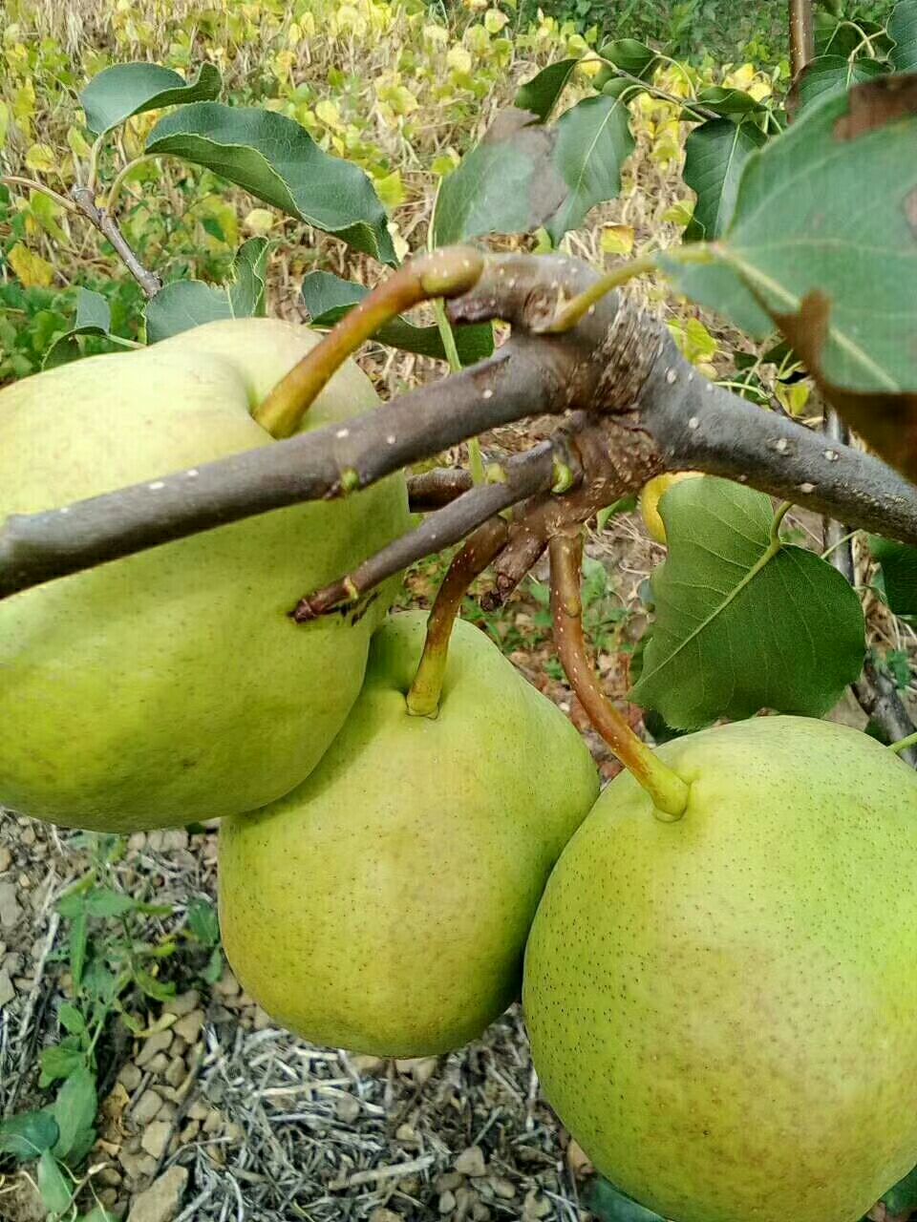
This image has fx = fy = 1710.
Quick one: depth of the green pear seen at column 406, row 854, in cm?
It's 37.7 centimeters away.
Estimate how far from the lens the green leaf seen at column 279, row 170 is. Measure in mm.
Estimated at 405 millimeters.
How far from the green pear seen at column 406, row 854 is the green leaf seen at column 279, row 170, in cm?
About 16.3 centimeters apart.
